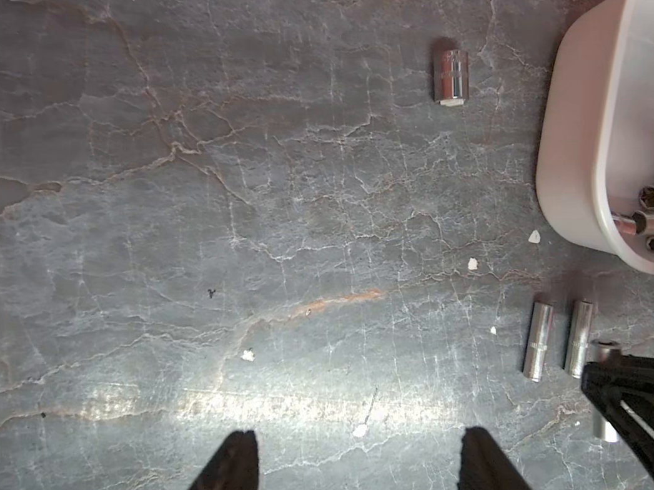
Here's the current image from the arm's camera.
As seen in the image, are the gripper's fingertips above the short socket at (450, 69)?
no
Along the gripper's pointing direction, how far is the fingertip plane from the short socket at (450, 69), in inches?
7.3 inches
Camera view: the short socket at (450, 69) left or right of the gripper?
right
